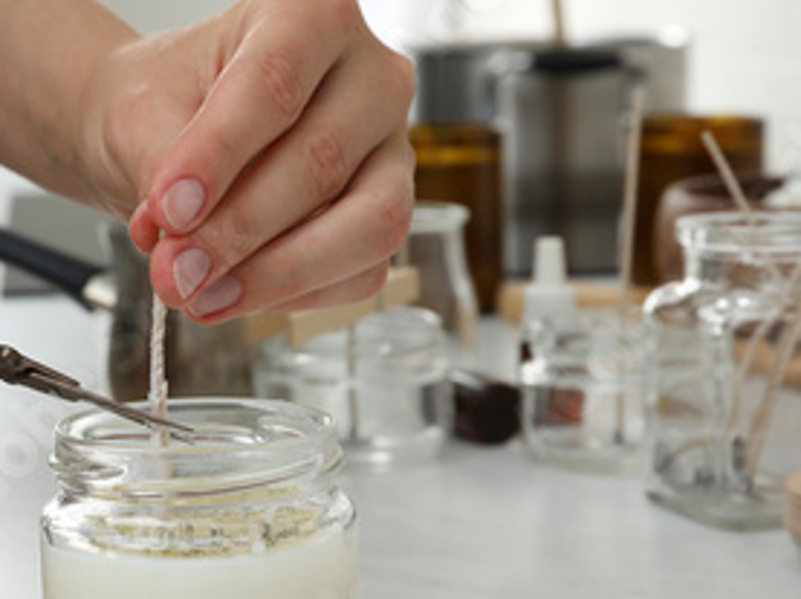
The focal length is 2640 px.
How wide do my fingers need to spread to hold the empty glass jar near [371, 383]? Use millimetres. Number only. 72
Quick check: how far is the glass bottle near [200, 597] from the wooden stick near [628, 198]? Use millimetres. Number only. 323
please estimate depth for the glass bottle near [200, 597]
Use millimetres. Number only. 673
